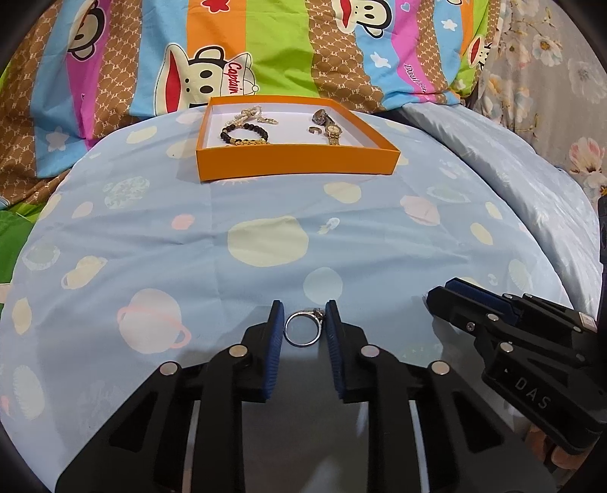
A straight line from the spot at pixel [153, 110] to the gold watch @ [333, 133] would be 36cm long.
Seen from the camera, the striped cartoon-monkey blanket @ [266, 57] lies at a depth of 37cm.
In the real scene, the striped cartoon-monkey blanket @ [266, 57] and the orange tray @ [296, 167] are separated by 37cm, point to point.
